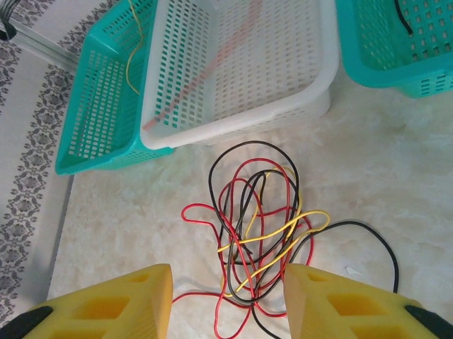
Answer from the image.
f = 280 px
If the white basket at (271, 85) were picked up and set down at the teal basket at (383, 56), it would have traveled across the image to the right.
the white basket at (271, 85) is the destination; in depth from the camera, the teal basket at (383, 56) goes farther
